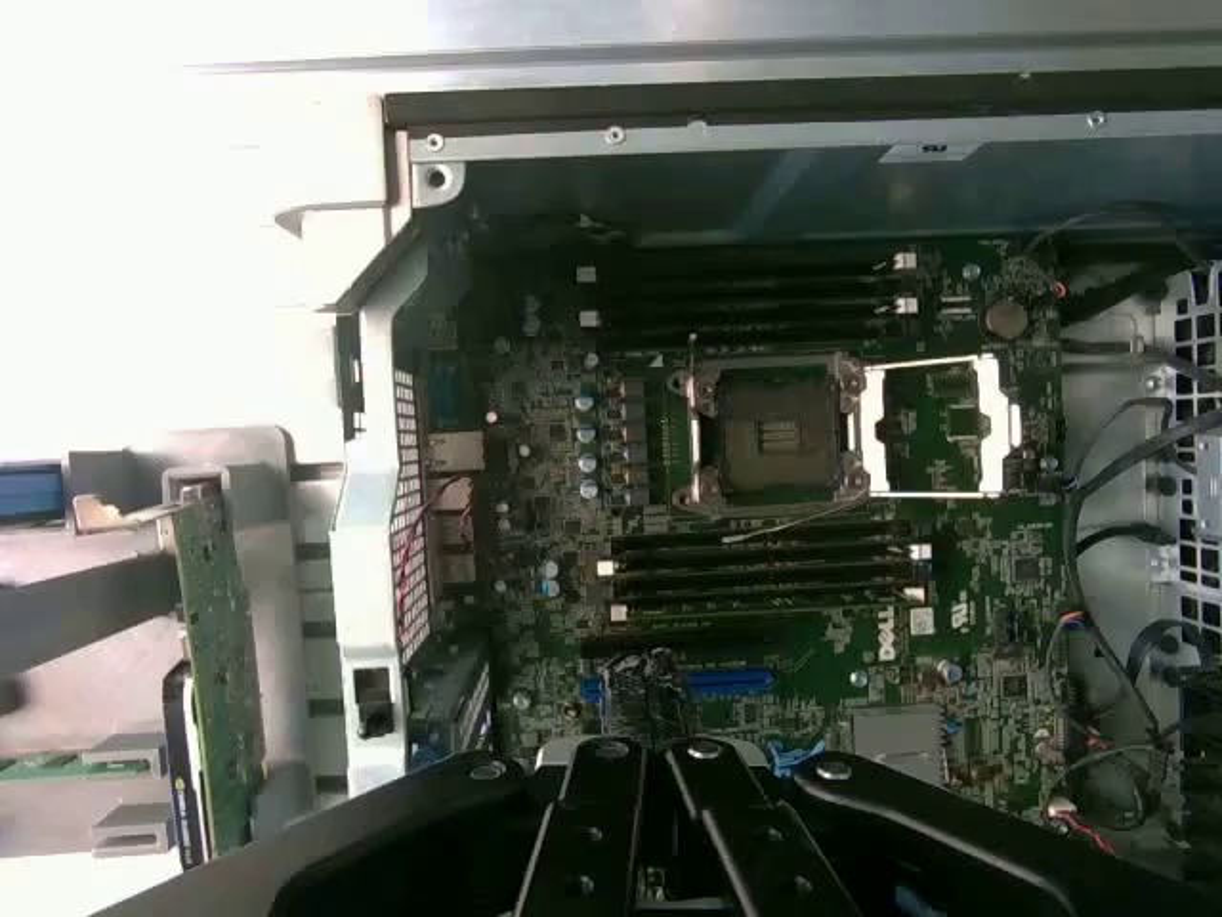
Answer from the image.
Judging from the image, how far is the CPU socket located at (774, 425) from the motherboard located at (757, 511)? No need to be exact. Reply in plain English.
The actual distance between the CPU socket located at (774, 425) and the motherboard located at (757, 511) is close to 4 centimetres.
What gripper opening do I need for the CPU socket located at (774, 425)? No need to be exact. Reply in plain English.
For the CPU socket located at (774, 425), the width is 8 centimetres.
Need depth of the CPU socket located at (774, 425) from the camera. No need to be exact. Reply in plain English.
In camera coordinates, the CPU socket located at (774, 425) has a depth of 36 centimetres.
From where this photo was taken, how far away is the motherboard? No need to be exact. Reply in plain English.
Relative to the camera, the motherboard sits at a depth of 36 centimetres.
